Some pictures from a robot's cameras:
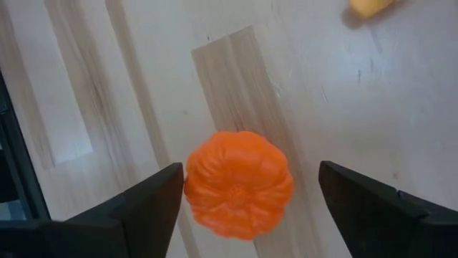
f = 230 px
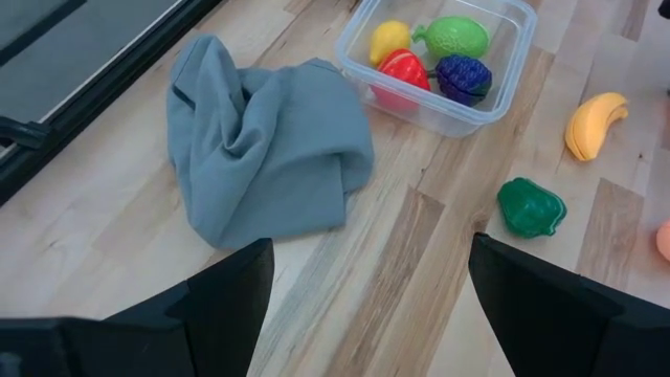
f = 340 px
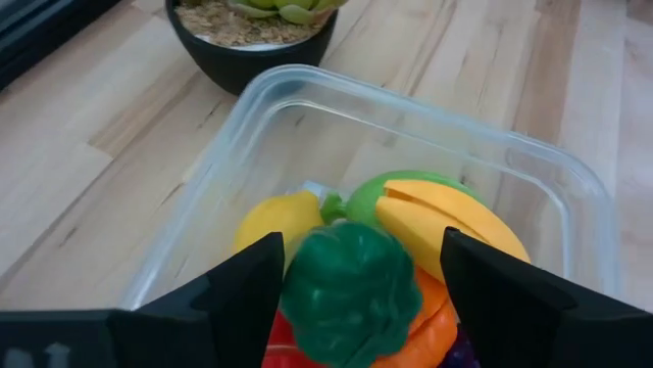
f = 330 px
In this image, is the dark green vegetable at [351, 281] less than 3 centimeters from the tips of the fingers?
yep

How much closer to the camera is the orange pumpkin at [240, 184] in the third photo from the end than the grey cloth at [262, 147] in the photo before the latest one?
17.3 centimeters

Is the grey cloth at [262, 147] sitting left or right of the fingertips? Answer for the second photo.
left

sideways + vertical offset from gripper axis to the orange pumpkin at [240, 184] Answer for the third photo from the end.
left by 0.6 centimeters, down by 0.0 centimeters

